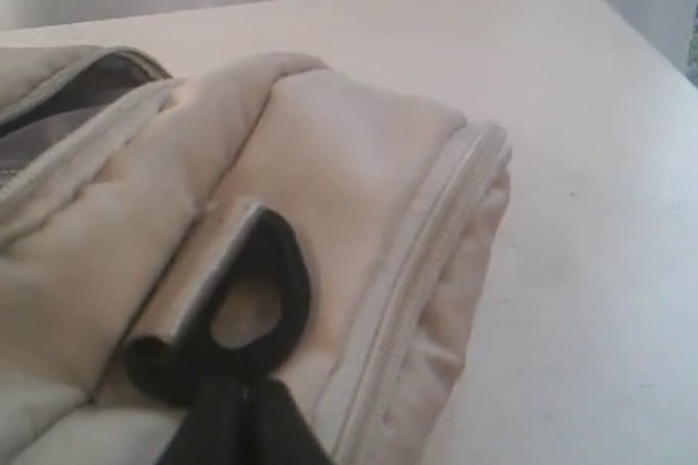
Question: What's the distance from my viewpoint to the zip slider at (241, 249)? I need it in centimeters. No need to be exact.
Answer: The zip slider at (241, 249) has a depth from the camera of 15 centimeters.

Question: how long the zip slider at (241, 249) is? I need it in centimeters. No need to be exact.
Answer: The true length of the zip slider at (241, 249), not its pixel size, is 4 centimeters.

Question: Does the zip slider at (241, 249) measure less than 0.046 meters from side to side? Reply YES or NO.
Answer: YES

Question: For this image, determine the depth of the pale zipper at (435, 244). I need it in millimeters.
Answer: In camera coordinates, the pale zipper at (435, 244) has a depth of 167 millimeters.

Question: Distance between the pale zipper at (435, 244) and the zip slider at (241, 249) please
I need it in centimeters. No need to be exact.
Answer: The distance of the pale zipper at (435, 244) from the zip slider at (241, 249) is about 5 centimeters.

